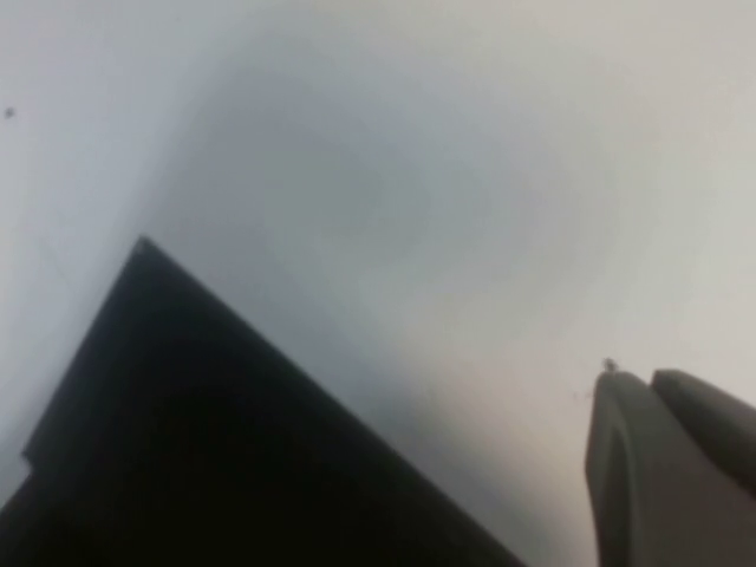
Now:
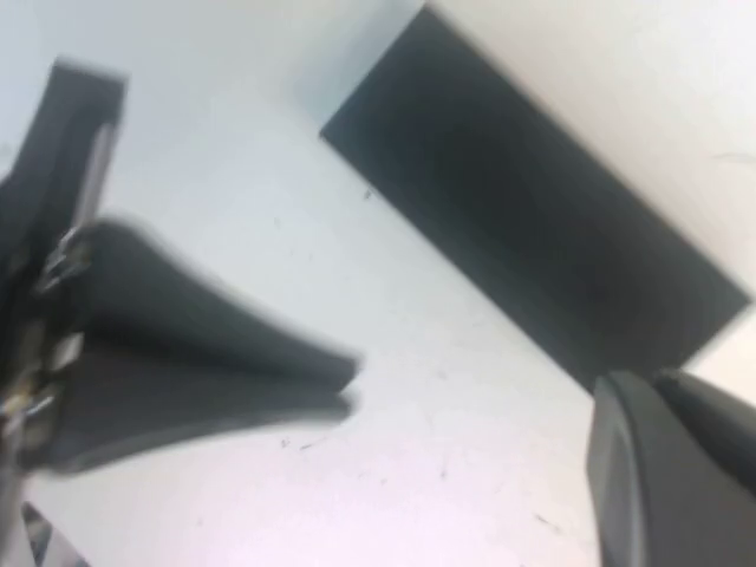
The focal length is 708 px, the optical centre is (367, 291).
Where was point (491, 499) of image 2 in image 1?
out of view
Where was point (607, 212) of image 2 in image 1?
out of view
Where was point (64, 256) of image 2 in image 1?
out of view
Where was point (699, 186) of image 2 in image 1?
out of view
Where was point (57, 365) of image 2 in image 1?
out of view
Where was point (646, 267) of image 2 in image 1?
out of view
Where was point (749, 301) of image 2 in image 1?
out of view
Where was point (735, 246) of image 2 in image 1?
out of view
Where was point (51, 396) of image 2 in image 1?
out of view
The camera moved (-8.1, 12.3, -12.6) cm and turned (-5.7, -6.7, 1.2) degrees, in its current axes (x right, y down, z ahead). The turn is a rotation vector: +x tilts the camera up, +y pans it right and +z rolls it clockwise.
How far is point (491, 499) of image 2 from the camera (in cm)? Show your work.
In image 1: out of view, so can't triangulate
Depth by eye: about 33.2 cm
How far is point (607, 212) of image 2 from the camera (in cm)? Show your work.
In image 1: out of view, so can't triangulate
Depth by eye: about 28.8 cm
